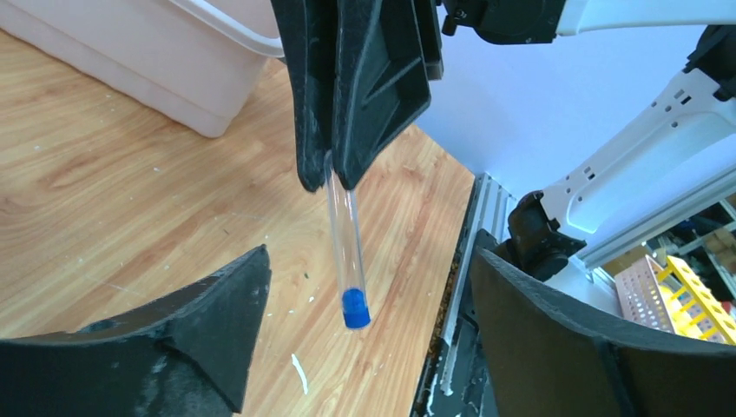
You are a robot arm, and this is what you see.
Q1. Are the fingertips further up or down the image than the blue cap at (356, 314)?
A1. up

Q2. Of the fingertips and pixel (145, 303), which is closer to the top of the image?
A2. the fingertips

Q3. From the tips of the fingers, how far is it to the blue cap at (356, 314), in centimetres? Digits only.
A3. 4.2

